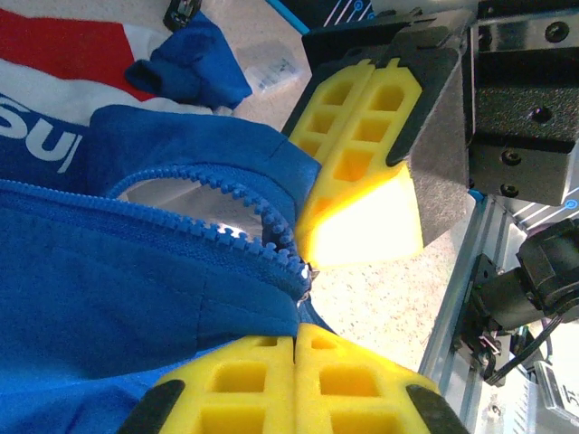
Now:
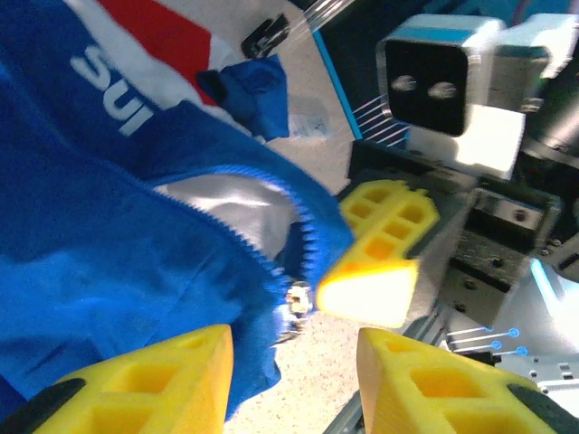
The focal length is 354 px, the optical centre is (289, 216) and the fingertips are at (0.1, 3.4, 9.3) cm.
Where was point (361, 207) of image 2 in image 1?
[322, 119]
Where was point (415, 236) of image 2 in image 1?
[395, 129]
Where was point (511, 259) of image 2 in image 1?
[560, 102]
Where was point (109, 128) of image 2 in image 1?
[46, 174]
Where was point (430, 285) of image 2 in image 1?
[447, 184]
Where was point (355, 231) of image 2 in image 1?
[319, 155]
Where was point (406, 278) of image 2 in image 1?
[400, 189]
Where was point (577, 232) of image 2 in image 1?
out of view
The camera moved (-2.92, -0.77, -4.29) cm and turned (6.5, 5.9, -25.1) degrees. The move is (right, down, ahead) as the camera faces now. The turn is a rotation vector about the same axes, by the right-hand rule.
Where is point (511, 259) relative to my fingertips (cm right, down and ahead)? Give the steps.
In image 1: (560, 102)
Lens distortion: small
With the camera's turn undone = (560, 102) rotated by (-6.5, -5.9, 25.1) degrees = (517, 257)
Disparity in x = 517 - 511 = 6 px, too small to triangulate
Depth by eye: about 15.7 cm
Right of the camera: about 10.0 cm
Down from the camera: about 1.9 cm
From the fingertips = (right, down, depth) - fingertips = (10.0, 1.9, 15.7) - (0.1, 3.4, 9.3) = (9.9, -1.5, 6.4) cm
Between the fingers? no
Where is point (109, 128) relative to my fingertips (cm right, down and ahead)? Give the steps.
In image 1: (46, 174)
Lens distortion: small
With the camera's turn undone = (46, 174) rotated by (-6.5, -5.9, 25.1) degrees = (32, 100)
Disparity in x = 32 - 109 = -77 px
Pixels from centre = 32 - 289 = -257 px
Depth = (focal length * move right - pixels from centre * move ahead) / disparity = (354 * (-2.92) - (-257) * (-4.29)) / (-77) = (-1033.68 - 1102.53) / (-77) = -2136.21 / (-77) = 27.7 cm
Right of the camera: about -14.3 cm
Down from the camera: about -7.0 cm
From the fingertips = (right, down, depth) - fingertips = (-14.3, -7.0, 27.7) - (0.1, 3.4, 9.3) = (-14.4, -10.4, 18.4) cm
Between the fingers? no
